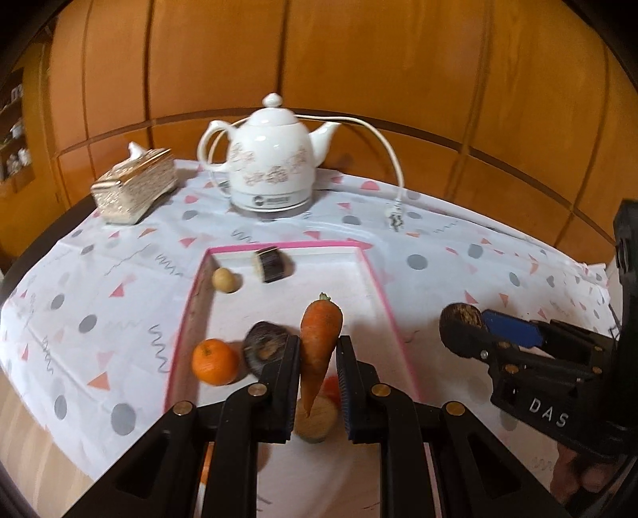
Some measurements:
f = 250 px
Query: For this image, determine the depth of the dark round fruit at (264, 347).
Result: Around 18.2 centimeters.
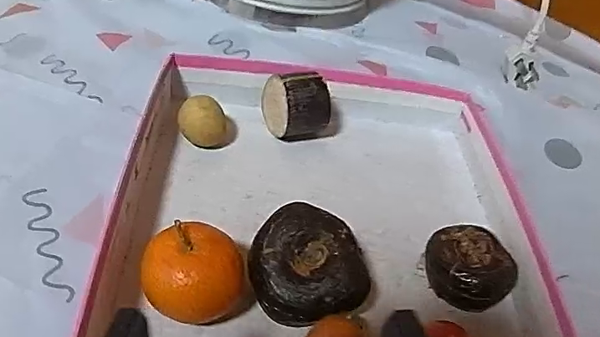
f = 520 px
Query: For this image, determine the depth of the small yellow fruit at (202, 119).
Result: Around 26.1 centimeters.
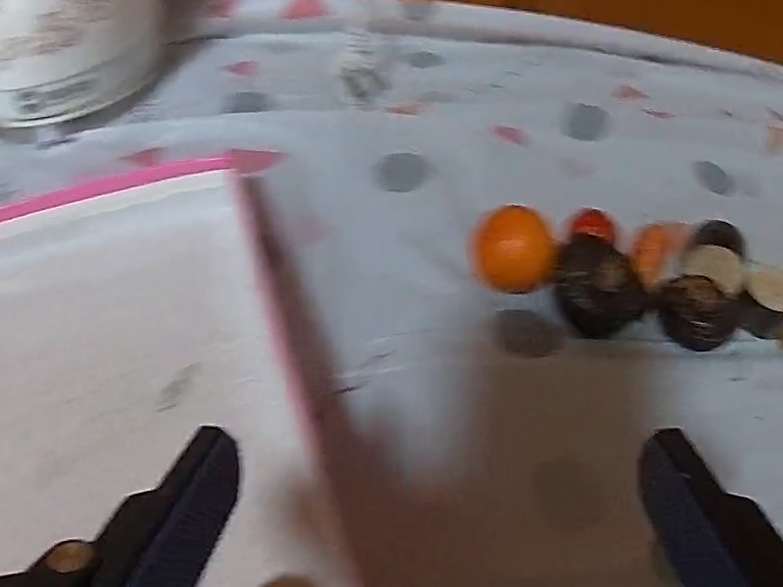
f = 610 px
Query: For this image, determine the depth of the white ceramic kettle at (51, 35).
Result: Around 28.9 centimeters.
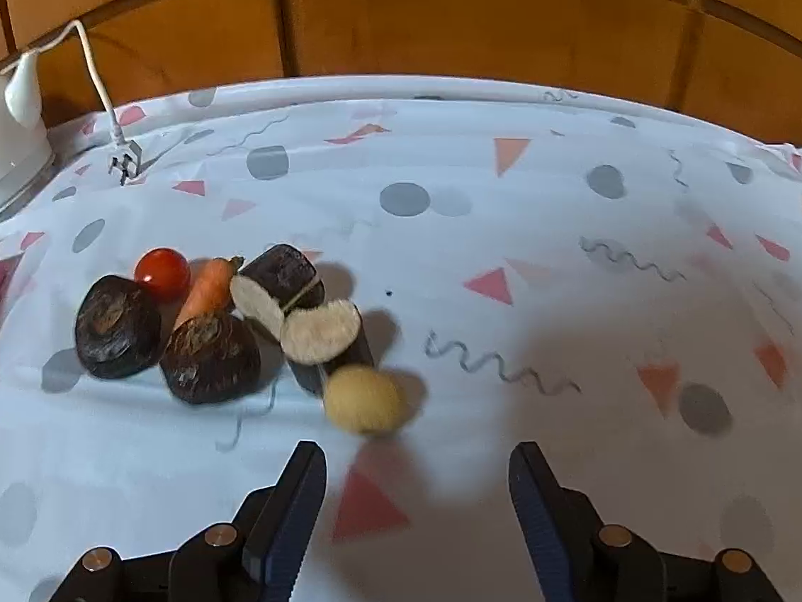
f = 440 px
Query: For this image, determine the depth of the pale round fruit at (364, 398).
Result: Around 14.5 centimeters.
